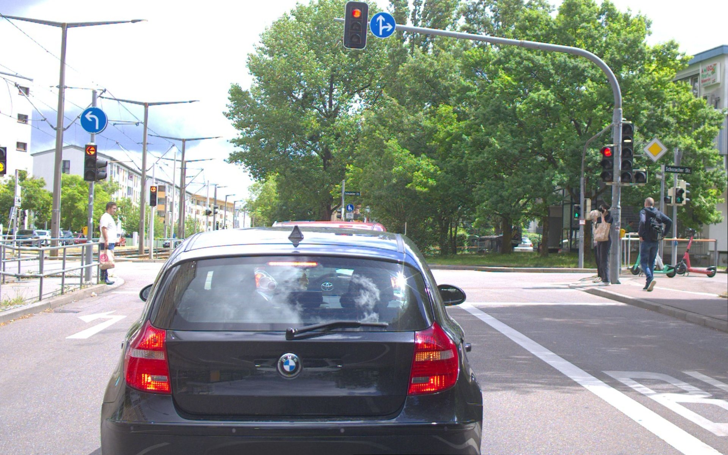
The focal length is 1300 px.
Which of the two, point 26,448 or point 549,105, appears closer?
point 26,448

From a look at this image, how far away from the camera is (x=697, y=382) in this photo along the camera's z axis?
12.4 m

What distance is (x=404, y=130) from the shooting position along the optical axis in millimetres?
72902

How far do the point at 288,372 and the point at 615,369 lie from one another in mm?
8566

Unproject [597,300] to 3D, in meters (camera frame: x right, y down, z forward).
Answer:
(4.47, 1.45, 24.62)

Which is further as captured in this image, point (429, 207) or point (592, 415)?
point (429, 207)

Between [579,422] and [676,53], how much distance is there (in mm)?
50255

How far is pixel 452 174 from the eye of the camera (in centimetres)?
6349

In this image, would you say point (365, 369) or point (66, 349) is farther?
point (66, 349)

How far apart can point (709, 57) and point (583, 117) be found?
1048cm

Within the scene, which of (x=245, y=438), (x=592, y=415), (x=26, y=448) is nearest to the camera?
(x=245, y=438)

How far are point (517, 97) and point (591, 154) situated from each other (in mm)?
6035

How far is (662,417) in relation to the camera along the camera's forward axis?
32.7 ft

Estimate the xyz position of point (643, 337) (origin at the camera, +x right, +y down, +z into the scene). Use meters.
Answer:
(3.65, 1.48, 16.85)

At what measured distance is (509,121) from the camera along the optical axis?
58289mm

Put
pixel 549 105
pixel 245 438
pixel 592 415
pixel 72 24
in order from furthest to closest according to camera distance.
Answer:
pixel 549 105 > pixel 72 24 > pixel 592 415 > pixel 245 438

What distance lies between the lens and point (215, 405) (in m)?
5.34

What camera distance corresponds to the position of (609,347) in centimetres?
1542

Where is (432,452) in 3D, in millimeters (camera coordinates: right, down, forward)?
(288, 923, 5261)

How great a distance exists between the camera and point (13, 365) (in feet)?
42.1

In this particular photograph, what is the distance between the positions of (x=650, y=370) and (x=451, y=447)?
8412 millimetres

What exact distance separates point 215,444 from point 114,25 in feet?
162

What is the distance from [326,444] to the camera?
17.3 feet
